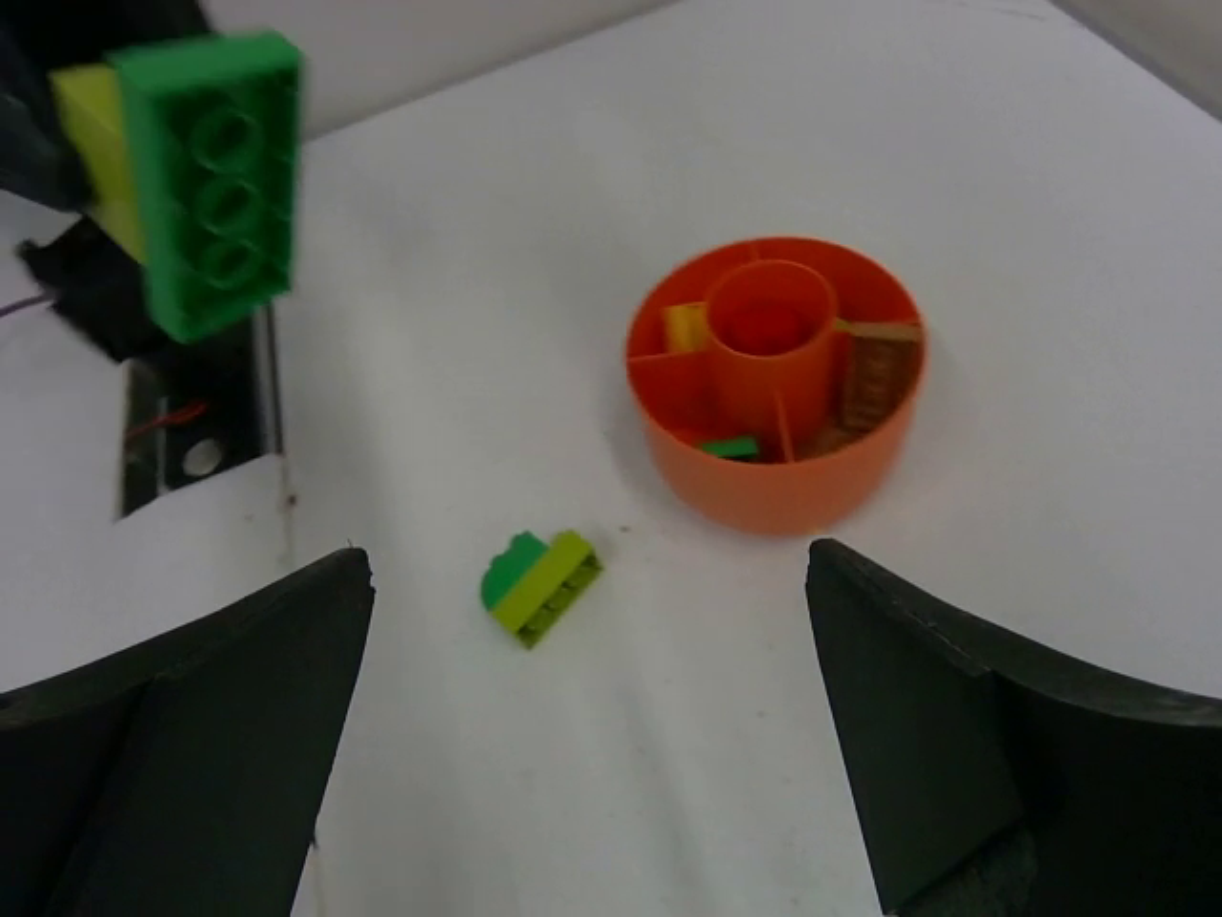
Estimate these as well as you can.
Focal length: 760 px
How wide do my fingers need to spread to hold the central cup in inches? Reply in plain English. My estimate is 2.3 inches.
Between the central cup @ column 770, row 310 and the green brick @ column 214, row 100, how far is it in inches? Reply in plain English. About 11.9 inches.
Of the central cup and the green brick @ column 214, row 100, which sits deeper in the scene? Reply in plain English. It would be the central cup.
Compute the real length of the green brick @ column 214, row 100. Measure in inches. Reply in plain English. Best guess, 2.1 inches.
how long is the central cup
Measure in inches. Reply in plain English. About 3.8 inches, I think.
